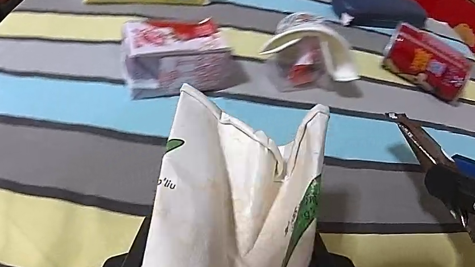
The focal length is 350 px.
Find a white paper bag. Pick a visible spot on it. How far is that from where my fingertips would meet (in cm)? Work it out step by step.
Where the fingertips would meet: pixel (230, 226), depth: about 13.1 cm
White paper bag: pixel (232, 228), depth: about 9.3 cm
Forward = object depth - fingertip depth = 9.3 - 13.1 = -3.8 cm
Right of the fingertips: about 0.1 cm
Down from the fingertips: about -1.0 cm
Straight-line distance = sqrt(forward^2 + right^2 + down^2) = sqrt((-3.8)^2 + 0.1^2 + (-1.0)^2) = 3.9 cm
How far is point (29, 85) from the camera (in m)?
0.226
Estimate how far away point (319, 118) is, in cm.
11.2
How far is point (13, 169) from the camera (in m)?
0.177
